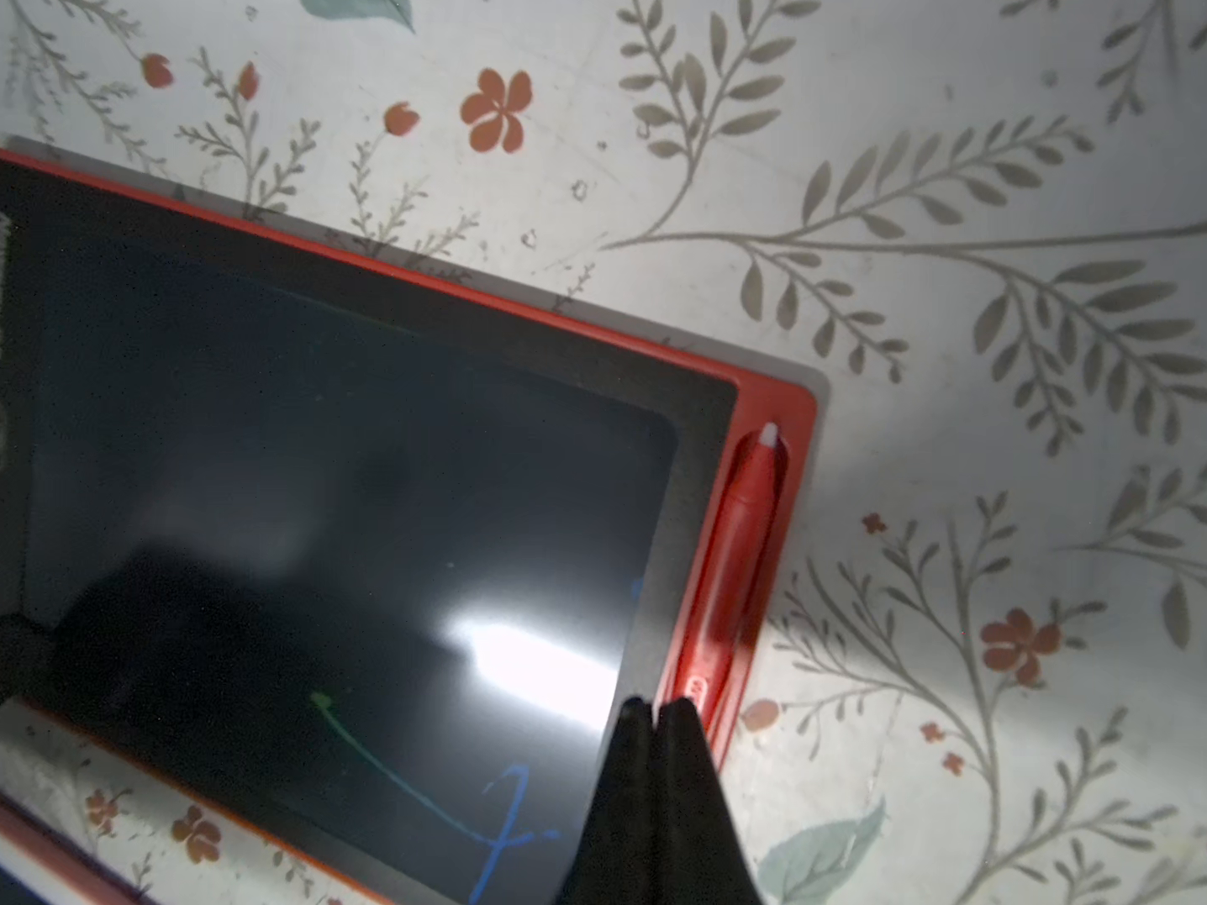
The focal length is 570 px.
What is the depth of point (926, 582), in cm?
10.8
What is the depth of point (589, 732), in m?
0.12
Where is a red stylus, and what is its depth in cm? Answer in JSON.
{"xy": [743, 518], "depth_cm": 10.9}
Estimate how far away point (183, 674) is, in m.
0.15
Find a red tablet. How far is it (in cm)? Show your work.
Location: (283, 438)
Endpoints: (244, 820), (406, 271)
Span in pixels = √((406 - 244)² + (820 - 271)²) = 572 px
Physical span ≈ 14.1 cm
Depth = focal length × physical span / span in pixels = 570 × 14.1 / 572 = 14.1 cm
